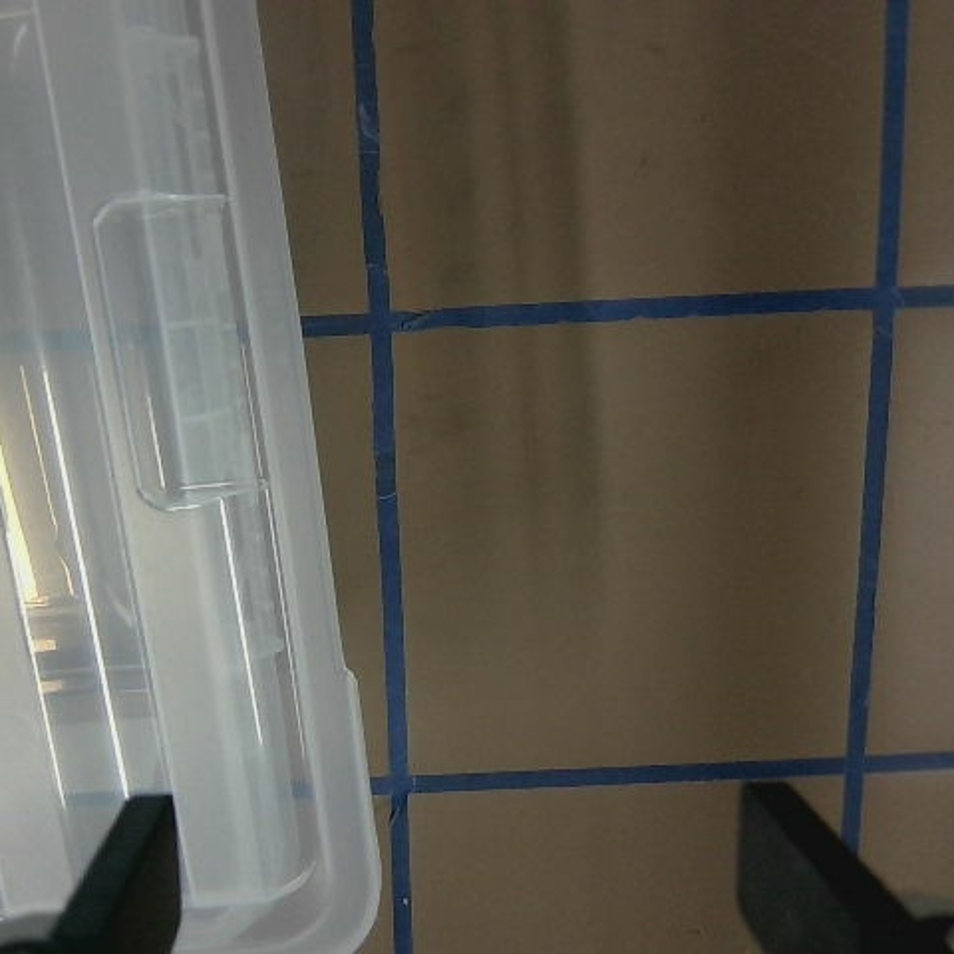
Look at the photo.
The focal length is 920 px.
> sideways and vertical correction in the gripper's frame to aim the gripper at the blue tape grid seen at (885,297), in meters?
Right: 0.221m, up: 0.111m.
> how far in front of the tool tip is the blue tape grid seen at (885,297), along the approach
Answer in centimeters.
Around 28.5cm.
